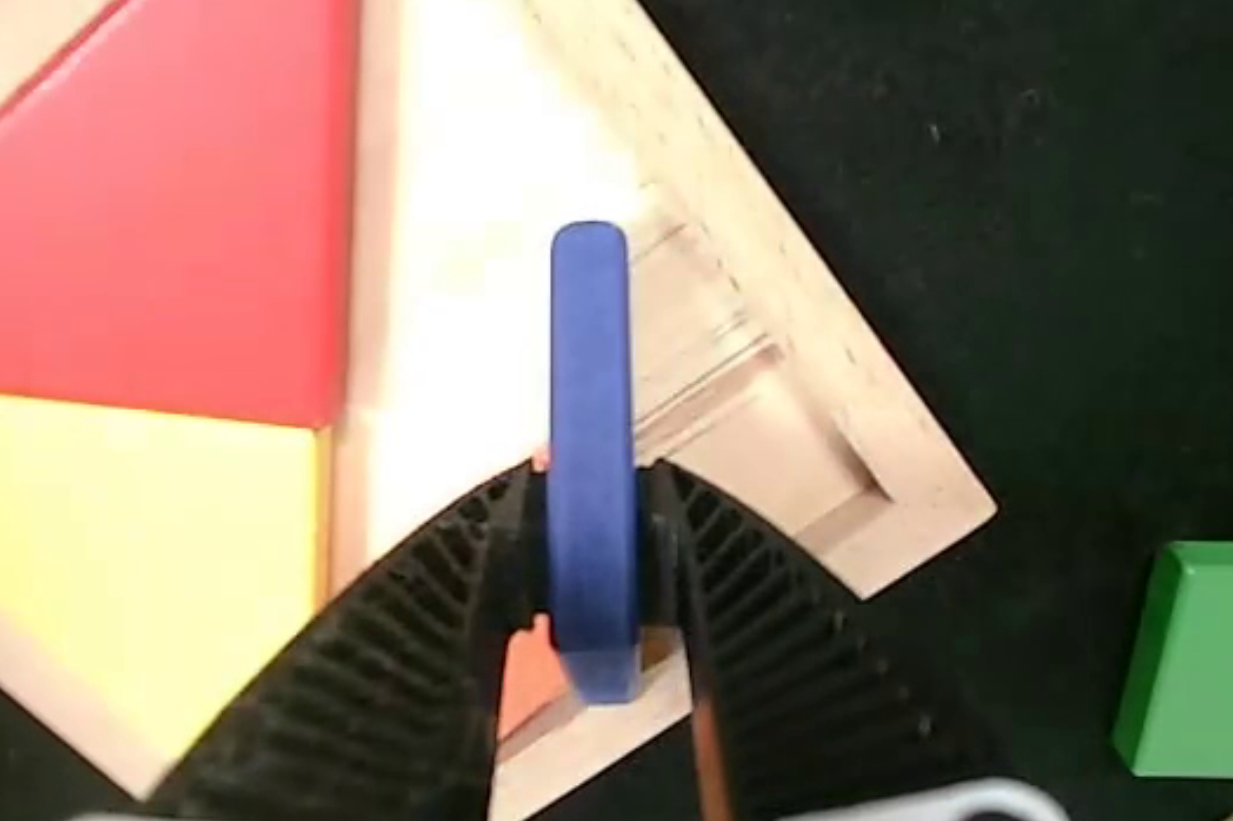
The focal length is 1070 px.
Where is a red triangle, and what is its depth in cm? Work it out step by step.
Location: (137, 231)
Endpoints: (7, 103), (352, 118)
Span in the image = sqrt((352 - 7)**2 + (118 - 103)**2) = 345 px
Real span ~ 3.7 cm
Depth = focal length * real span / span in the image = 1070 * 3.7 / 345 = 11.5 cm
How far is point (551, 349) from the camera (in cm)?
12.3
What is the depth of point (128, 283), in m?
0.126
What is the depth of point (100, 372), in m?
0.129
